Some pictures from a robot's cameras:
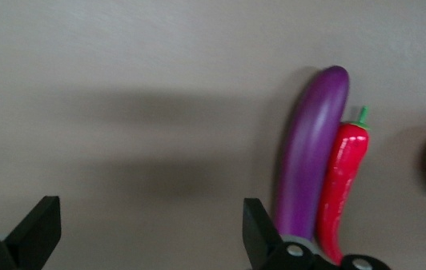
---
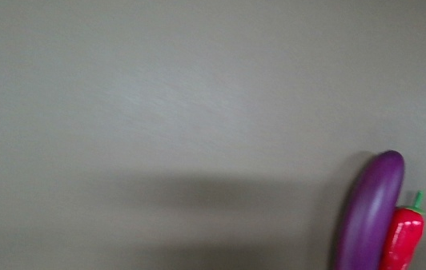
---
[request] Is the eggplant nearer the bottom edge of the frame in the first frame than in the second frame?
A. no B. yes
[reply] A
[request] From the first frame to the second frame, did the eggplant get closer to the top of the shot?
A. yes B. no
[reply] B
